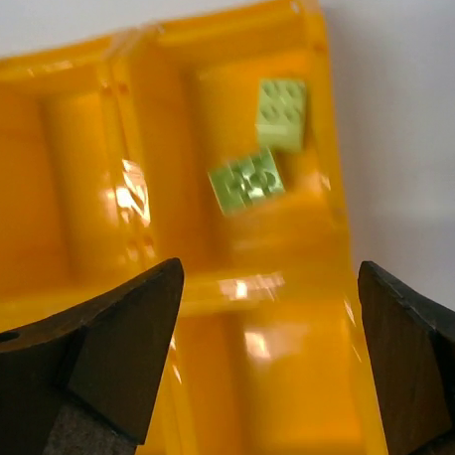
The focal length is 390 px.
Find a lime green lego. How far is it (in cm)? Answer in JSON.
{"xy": [280, 119], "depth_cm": 26.2}
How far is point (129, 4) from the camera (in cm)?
28.6
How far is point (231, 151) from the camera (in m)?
0.285
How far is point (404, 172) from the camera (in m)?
0.275
